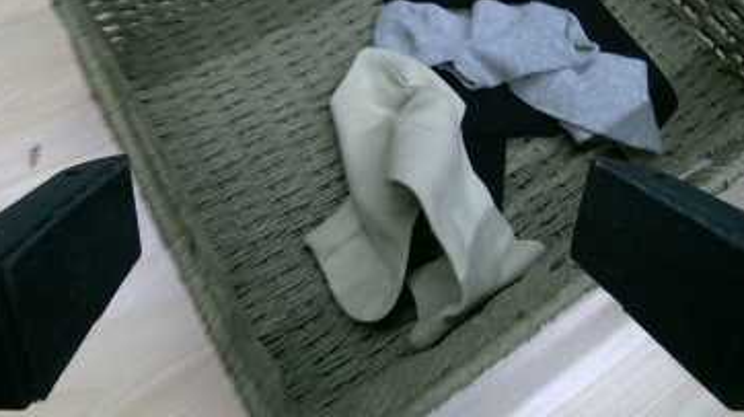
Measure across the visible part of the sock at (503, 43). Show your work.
True size ≈ 16.3 cm
Edge pixels: (420, 4), (653, 114)
Size in pixels = sqrt((653 - 420)^2 + (114 - 4)^2) = 258 px
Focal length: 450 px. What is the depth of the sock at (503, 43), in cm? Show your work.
Depth = focal length * true size / size in pixels = 450 * 16.3 / 258 = 28.4 cm
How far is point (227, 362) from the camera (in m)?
0.13
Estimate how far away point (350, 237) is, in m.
0.25
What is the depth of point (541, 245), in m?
0.24
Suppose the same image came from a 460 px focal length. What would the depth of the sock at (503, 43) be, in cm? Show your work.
Depth = focal length * true size / size in pixels = 460 * 16.3 / 258 = 29.1 cm
